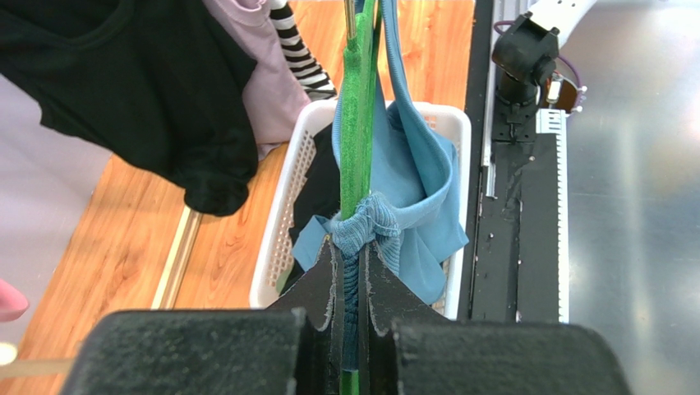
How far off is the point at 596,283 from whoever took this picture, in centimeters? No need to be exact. 50 centimeters.
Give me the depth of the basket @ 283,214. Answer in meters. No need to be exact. 0.52 meters.
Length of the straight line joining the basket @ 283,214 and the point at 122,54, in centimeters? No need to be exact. 28 centimeters.
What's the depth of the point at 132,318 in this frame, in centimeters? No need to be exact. 3 centimeters.
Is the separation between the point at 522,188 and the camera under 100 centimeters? Yes.
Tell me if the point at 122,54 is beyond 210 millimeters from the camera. Yes.
